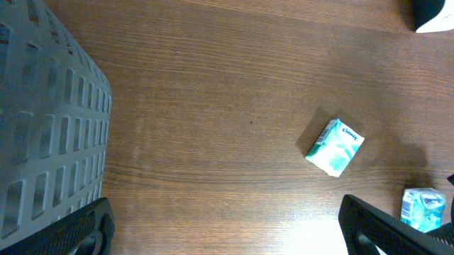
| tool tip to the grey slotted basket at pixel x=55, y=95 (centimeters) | 13.5 |
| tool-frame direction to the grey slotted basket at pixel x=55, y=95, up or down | up |
